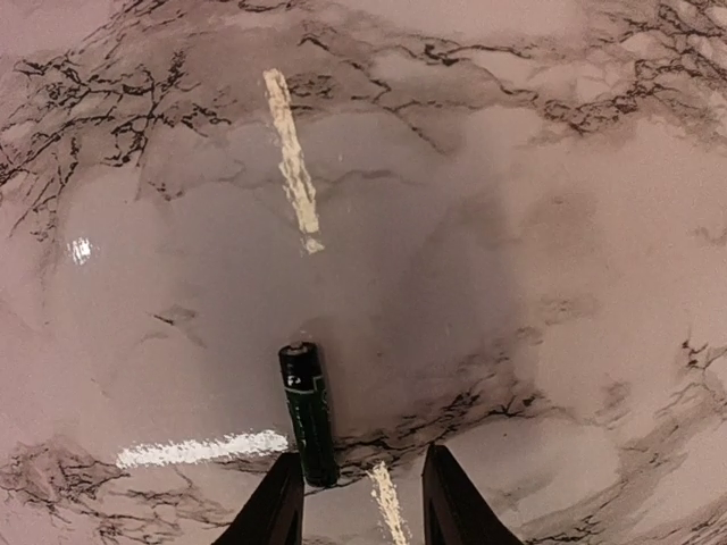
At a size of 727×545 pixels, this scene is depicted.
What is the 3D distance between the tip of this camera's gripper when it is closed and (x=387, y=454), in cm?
1.6

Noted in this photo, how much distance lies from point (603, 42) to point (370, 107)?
3.07 inches

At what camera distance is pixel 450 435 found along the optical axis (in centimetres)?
10.6

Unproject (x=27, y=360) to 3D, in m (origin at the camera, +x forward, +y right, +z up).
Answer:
(0.107, -0.121, -0.034)

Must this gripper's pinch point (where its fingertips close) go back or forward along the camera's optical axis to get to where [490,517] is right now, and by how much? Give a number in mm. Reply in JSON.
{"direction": "back", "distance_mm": 33}

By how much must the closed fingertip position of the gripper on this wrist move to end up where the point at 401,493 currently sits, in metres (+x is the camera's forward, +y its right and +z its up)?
(0.016, 0.013, -0.019)

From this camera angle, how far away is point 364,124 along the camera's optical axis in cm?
9.5

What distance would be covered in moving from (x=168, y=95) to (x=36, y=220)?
0.207ft

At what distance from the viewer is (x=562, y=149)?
95mm

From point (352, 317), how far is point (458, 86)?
6.7 centimetres

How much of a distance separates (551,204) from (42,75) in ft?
0.555

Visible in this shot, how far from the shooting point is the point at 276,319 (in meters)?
0.103

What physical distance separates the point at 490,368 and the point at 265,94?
0.317 feet

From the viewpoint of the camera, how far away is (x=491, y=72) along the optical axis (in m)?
0.092

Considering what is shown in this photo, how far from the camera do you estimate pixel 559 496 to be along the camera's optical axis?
0.360 ft

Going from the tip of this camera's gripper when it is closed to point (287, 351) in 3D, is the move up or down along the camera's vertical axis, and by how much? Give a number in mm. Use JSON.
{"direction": "up", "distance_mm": 30}

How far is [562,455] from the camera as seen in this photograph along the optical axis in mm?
107

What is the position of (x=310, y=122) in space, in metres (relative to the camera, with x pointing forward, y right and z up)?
(0.096, -0.011, 0.038)

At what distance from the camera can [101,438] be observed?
0.362 feet

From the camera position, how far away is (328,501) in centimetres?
11.0

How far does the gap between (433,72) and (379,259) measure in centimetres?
5.2

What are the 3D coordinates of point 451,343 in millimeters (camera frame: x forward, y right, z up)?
(103, 26, -20)
